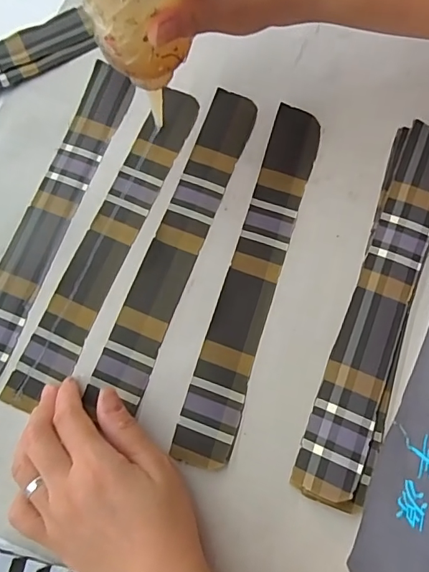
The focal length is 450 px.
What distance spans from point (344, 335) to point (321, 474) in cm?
8.7

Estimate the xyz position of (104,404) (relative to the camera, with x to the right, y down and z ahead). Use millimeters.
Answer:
(-65, 71, 271)

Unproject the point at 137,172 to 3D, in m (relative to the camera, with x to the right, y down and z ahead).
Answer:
(-0.059, -0.087, 0.346)

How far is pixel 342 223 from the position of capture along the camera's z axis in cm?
32.3

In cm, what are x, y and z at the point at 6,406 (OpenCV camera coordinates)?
(-13.7, 8.0, 30.1)

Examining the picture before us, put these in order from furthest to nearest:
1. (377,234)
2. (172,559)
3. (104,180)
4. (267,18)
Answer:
(104,180) > (377,234) > (267,18) > (172,559)

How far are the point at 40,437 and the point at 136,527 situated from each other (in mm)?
73

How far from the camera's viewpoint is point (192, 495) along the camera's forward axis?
0.27 meters

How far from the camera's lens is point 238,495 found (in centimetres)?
27.7

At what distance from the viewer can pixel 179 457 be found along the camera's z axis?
0.931 feet

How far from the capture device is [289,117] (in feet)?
1.12

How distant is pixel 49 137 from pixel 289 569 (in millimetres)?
342

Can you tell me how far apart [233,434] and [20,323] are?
0.540ft

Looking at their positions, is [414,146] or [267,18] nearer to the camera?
[267,18]

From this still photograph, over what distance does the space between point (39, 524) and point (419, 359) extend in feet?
0.73

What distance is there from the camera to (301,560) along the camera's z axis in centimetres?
26.2

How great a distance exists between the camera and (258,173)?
0.34 m

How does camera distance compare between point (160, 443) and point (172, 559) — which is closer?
point (172, 559)

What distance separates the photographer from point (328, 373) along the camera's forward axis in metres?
0.29

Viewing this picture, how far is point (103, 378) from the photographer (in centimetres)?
30.4

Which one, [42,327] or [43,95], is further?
[43,95]

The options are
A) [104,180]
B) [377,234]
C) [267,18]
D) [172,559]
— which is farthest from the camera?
[104,180]
